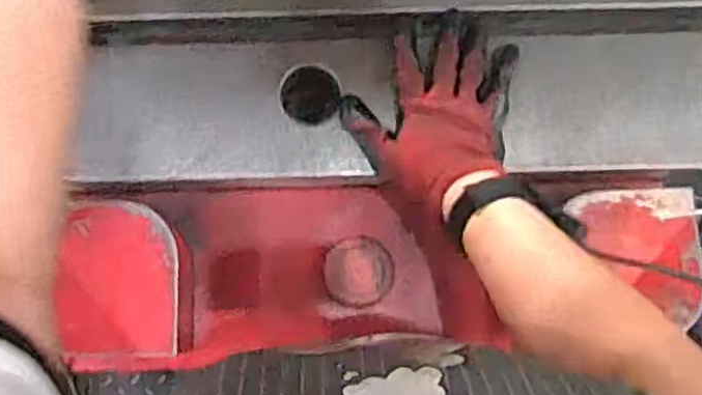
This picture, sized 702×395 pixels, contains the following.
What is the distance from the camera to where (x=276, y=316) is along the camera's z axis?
0.65m

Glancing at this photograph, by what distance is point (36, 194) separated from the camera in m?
0.34

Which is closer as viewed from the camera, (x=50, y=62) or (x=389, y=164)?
(x=50, y=62)

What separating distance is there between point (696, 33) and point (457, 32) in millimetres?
205

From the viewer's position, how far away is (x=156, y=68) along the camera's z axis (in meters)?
0.60

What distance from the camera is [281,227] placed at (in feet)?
2.12

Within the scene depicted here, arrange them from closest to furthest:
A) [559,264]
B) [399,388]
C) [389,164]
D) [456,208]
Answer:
1. [399,388]
2. [559,264]
3. [456,208]
4. [389,164]

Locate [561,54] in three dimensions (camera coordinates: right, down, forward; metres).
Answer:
(0.175, -0.119, 0.627)

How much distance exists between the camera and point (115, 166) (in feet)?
2.04

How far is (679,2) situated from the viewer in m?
0.65

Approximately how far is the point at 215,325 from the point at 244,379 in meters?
0.34

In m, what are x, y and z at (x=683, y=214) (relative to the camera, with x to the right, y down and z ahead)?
(0.260, 0.013, 0.596)

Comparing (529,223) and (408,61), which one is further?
(408,61)

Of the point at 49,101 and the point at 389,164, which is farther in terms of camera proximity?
the point at 389,164

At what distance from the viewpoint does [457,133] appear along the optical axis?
598mm

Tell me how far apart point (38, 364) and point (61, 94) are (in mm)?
127

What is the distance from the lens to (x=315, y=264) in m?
0.65

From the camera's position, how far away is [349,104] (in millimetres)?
625

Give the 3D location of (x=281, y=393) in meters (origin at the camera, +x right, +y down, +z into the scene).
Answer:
(-0.030, 0.084, 0.318)

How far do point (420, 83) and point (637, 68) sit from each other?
185mm

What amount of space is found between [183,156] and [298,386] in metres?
0.35

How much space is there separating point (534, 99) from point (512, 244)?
0.593ft

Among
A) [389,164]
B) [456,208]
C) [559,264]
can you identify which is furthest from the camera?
[389,164]
